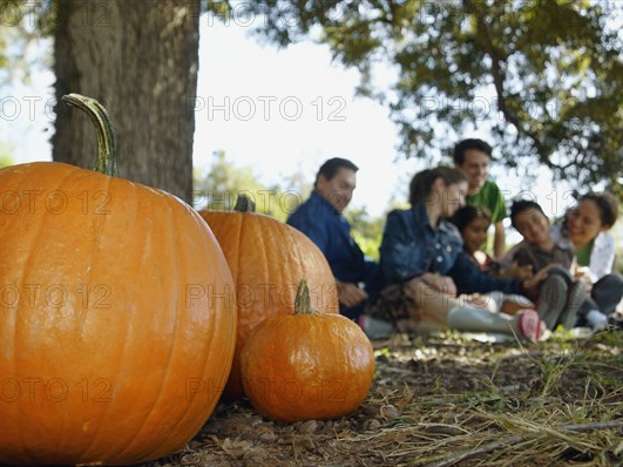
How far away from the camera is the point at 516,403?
7.88ft

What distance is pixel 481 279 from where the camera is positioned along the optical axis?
579 centimetres

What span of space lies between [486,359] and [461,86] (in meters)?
4.39

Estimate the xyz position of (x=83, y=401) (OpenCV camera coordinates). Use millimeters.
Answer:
(-568, 420, 1726)

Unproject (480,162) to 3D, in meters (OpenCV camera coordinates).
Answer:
(1.51, -0.63, 6.24)

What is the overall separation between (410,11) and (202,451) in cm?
603

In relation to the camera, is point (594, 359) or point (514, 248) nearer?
point (594, 359)

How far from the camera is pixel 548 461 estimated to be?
1688mm

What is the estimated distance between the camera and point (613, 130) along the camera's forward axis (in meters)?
7.20

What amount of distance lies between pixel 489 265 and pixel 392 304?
4.76ft

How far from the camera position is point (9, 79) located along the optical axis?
53.8 feet

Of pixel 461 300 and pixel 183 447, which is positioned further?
pixel 461 300

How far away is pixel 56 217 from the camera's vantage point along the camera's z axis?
1.81 metres

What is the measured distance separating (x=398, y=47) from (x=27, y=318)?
6900mm

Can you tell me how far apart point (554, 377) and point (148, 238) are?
155 centimetres

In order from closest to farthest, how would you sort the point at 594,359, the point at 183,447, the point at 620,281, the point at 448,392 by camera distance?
the point at 183,447
the point at 448,392
the point at 594,359
the point at 620,281

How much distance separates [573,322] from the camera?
5585 millimetres

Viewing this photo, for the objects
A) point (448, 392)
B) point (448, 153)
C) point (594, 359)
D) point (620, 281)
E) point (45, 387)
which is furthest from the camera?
point (448, 153)

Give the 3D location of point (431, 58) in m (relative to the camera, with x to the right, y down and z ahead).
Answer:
(1.30, -1.91, 7.59)

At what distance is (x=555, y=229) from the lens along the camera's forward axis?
660cm

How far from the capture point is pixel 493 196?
6862 mm

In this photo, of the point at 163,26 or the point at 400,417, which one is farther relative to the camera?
the point at 163,26

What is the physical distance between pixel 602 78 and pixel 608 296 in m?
2.27
